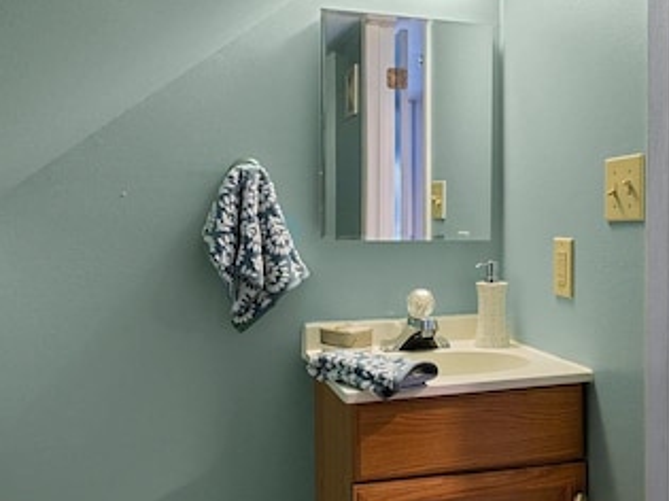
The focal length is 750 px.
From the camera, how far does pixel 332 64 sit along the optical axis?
1951mm

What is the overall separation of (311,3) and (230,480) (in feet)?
4.03

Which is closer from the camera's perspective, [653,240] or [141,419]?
[653,240]

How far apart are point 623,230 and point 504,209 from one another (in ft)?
1.95

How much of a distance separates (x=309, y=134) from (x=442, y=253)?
481mm

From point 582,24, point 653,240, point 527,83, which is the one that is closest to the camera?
point 653,240

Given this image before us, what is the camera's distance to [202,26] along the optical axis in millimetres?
1434

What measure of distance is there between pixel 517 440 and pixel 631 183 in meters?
0.59

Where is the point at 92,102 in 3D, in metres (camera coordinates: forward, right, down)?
(1.50, -0.45, -0.28)

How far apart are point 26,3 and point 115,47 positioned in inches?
15.9

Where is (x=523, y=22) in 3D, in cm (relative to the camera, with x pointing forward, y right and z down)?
(189, 50, -60)

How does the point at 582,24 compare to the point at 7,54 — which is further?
the point at 582,24

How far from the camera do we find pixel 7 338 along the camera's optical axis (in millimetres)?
1840

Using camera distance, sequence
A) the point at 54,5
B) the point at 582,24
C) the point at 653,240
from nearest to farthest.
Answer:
the point at 54,5, the point at 653,240, the point at 582,24

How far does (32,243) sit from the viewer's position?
6.02 ft

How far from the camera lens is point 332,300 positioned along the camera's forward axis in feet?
6.48

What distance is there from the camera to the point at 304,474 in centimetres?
198

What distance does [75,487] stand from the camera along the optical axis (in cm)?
188

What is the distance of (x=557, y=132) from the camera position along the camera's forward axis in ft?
5.64

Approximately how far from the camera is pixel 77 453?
1.88 meters

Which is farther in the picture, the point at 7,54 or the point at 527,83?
the point at 527,83

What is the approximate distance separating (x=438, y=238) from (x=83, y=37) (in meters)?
1.18

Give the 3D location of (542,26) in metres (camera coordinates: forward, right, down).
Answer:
(1.78, 0.51, -0.55)
